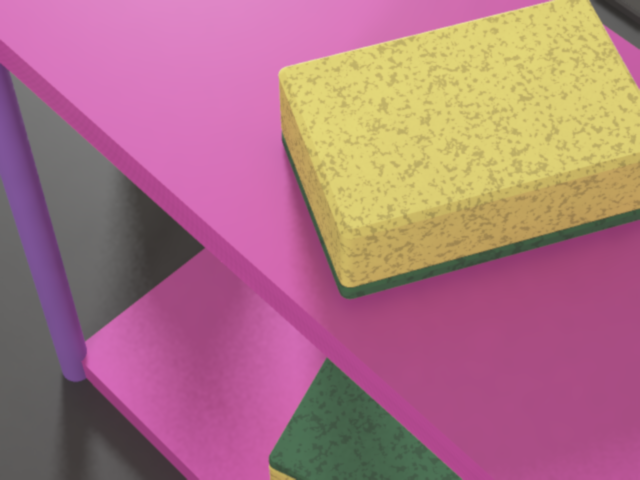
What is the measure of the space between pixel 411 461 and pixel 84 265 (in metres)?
0.21

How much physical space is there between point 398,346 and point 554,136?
77 mm

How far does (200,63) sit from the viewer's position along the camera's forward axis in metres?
0.50

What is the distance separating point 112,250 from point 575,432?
38.9 cm

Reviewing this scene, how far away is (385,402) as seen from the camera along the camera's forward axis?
0.44m

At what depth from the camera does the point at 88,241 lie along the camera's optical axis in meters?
0.77

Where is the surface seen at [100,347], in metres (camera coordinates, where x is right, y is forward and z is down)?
(-0.106, 0.715, 0.052)

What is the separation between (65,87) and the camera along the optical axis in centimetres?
49.7

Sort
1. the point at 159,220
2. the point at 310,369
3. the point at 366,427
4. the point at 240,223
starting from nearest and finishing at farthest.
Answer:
1. the point at 240,223
2. the point at 366,427
3. the point at 310,369
4. the point at 159,220

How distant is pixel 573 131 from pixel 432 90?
4.4 cm

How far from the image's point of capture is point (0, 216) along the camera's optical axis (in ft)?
2.55

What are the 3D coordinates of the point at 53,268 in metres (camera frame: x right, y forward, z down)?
(-0.115, 0.642, 0.012)

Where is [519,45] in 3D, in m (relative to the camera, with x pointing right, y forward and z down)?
(0.061, 0.458, -0.060)

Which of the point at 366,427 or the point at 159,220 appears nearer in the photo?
the point at 366,427

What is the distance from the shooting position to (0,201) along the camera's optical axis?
0.78 m

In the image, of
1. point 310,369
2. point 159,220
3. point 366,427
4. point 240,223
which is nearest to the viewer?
point 240,223

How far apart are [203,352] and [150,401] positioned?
1.39 inches

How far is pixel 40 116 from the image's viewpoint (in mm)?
815

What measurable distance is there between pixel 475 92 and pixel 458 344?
0.08 metres

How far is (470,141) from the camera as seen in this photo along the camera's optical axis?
1.437 ft

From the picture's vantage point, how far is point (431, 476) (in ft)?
2.12

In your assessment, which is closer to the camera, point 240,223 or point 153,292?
point 240,223

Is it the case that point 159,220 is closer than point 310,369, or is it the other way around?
point 310,369
